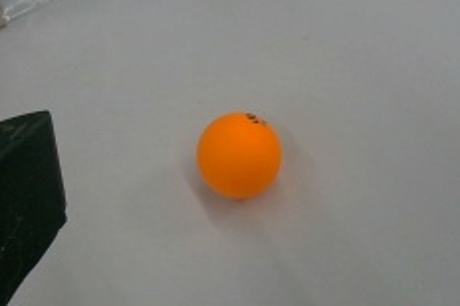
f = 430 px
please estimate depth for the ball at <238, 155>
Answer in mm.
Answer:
Roughly 188 mm from the viewpoint.
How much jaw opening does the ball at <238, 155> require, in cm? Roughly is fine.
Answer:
About 4 cm.
